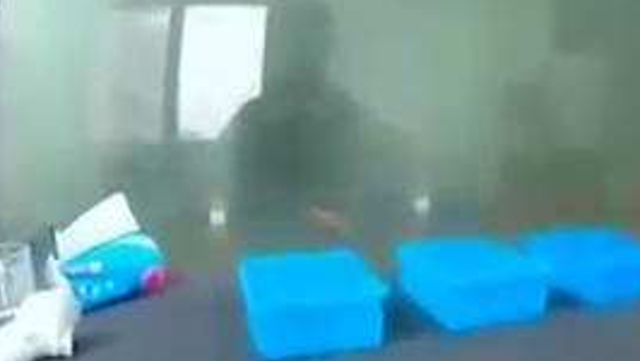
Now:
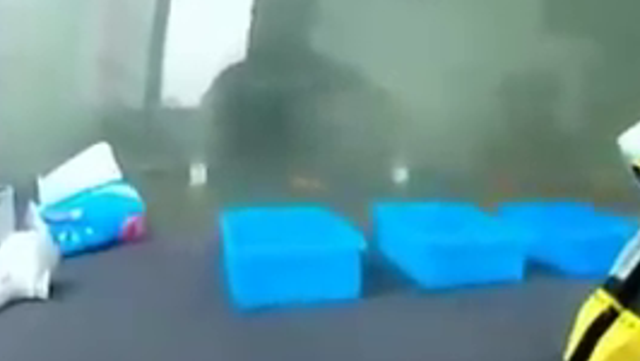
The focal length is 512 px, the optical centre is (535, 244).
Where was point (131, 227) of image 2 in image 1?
[151, 277]
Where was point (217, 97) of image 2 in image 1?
[234, 135]
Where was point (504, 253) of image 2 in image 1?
[527, 287]
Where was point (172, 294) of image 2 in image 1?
[195, 344]
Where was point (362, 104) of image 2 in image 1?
[377, 138]
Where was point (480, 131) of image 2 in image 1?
[497, 157]
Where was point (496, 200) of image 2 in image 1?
[518, 226]
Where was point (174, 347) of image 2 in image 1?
out of view
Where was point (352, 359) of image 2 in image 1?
out of view
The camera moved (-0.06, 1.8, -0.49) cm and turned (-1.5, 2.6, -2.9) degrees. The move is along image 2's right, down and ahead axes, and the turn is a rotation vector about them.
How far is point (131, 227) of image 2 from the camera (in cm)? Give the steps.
Same point in image 1: (151, 277)
Lens distortion: too large to triangulate
Depth ≈ 44.0 cm
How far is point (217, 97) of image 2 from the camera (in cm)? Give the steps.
Same point in image 1: (234, 135)
Lens distortion: too large to triangulate
Depth ≈ 53.7 cm
